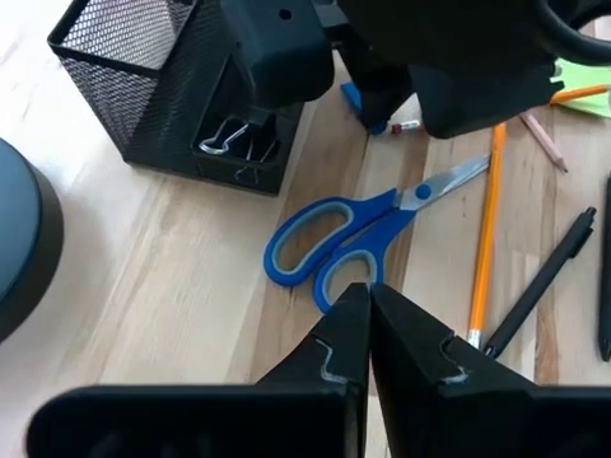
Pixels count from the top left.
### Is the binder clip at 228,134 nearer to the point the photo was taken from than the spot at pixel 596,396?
No

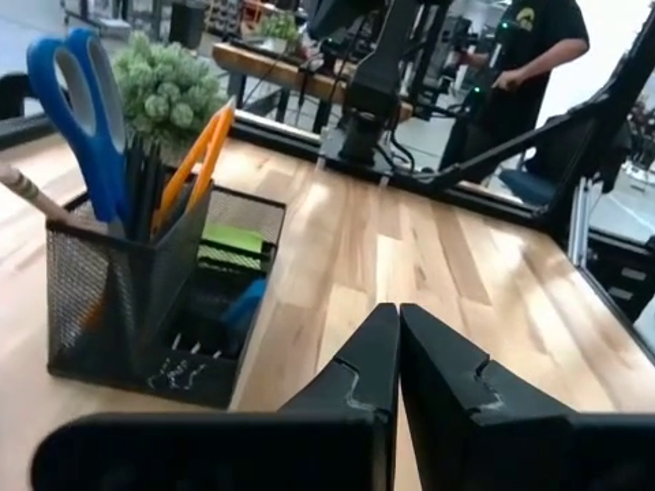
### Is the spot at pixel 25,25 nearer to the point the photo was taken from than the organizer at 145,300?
No

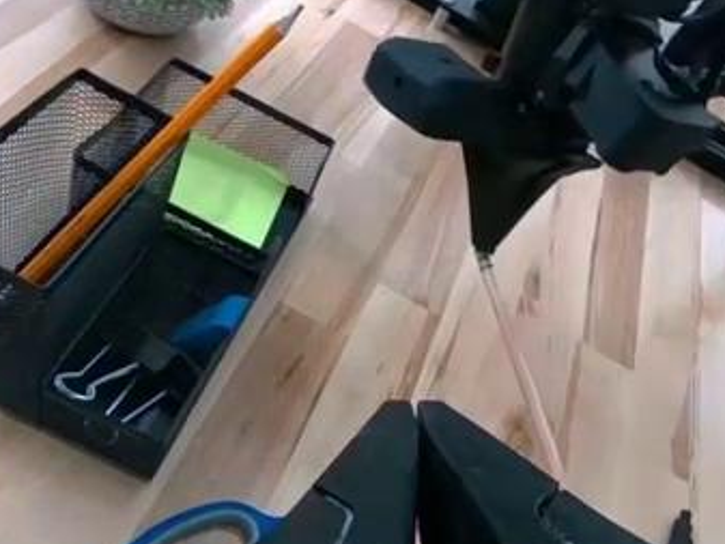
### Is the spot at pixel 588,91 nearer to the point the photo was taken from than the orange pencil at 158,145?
No

